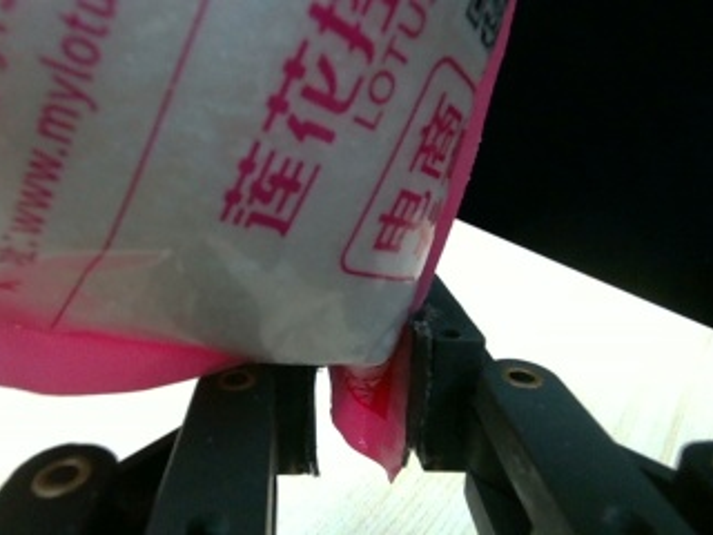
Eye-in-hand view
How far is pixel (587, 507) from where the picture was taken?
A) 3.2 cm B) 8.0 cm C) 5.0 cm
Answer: C
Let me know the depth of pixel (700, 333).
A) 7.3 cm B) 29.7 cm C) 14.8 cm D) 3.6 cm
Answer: B
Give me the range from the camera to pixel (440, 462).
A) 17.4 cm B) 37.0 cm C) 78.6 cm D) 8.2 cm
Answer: D
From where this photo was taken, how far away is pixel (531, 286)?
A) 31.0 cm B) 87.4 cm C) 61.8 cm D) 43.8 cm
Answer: A
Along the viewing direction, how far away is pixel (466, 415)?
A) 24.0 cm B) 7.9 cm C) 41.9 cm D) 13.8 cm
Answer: B
